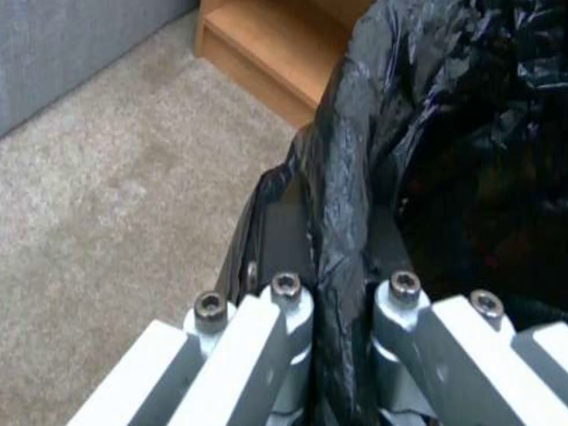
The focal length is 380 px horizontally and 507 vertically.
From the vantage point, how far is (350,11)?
854 millimetres

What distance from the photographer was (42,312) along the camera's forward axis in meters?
0.396

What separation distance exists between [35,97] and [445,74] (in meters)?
0.532

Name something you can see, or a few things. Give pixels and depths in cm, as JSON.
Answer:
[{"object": "crinkled bag", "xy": [503, 113], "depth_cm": 16.9}]

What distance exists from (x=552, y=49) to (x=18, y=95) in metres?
0.550

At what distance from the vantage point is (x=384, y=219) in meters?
0.121

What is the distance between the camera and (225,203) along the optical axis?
1.833 feet

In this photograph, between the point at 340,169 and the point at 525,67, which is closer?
the point at 340,169

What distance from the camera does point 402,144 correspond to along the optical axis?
0.143 meters

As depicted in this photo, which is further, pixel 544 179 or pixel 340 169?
pixel 544 179

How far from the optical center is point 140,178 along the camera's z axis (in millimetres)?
529

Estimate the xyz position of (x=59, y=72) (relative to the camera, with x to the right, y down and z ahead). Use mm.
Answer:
(-312, -147, 516)

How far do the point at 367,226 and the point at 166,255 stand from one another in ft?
1.353

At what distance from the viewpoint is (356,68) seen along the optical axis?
0.125 meters

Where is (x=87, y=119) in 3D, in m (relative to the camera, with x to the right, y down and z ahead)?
(-0.289, -0.103, 0.548)

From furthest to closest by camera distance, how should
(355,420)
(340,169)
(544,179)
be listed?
(544,179) > (340,169) > (355,420)

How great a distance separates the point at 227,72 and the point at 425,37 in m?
0.620

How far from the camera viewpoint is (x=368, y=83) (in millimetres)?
124
